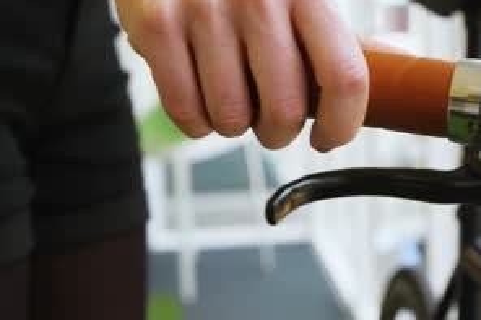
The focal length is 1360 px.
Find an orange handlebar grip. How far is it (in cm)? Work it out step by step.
Pixel: (408, 93)
Edges: (364, 56), (447, 119)
Span in the image = sqrt((447 - 364)**2 + (119 - 56)**2) = 104 px
Real span ~ 4.4 cm
Distance from the camera = focal length * real span / span in the image = 1360 * 4.4 / 104 = 57.5 cm
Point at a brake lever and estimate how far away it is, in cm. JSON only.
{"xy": [439, 184], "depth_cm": 55.8}
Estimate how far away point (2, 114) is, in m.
0.829
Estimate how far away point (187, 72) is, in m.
0.549
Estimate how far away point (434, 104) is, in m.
0.573
